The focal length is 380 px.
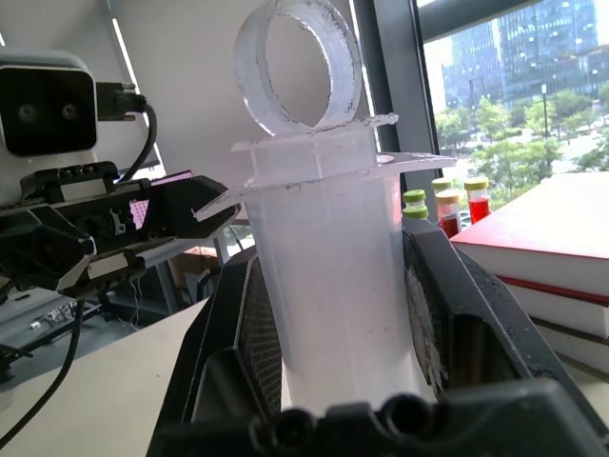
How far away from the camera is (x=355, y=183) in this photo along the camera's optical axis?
0.072 m

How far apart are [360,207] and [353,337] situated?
3.0cm

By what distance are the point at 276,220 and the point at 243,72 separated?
0.098 ft

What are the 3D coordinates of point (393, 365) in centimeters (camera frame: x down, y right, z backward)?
(3.2, 2.2, -8.7)

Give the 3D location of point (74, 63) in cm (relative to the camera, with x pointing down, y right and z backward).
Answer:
(-7.0, -9.7, -15.9)

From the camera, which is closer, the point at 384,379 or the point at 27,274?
the point at 384,379

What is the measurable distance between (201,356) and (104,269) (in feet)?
0.426

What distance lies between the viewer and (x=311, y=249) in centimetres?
7.6

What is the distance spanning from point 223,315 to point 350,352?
3.2 cm

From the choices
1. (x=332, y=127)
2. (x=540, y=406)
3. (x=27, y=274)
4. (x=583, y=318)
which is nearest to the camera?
(x=540, y=406)

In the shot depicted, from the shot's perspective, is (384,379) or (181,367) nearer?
(181,367)

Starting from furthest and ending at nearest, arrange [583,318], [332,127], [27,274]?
[583,318] → [27,274] → [332,127]

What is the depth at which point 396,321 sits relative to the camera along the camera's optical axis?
0.278 ft

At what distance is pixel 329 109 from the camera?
0.248ft

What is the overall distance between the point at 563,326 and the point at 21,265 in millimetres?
368

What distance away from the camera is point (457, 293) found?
6.3 centimetres

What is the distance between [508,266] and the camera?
12.96 inches

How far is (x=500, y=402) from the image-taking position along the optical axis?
0.054 meters

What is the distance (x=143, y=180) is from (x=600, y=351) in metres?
0.358

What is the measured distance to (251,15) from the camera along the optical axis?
7.2 centimetres

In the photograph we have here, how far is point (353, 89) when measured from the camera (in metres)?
0.075

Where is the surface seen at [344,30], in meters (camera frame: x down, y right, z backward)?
(-0.037, 0.009, -0.071)
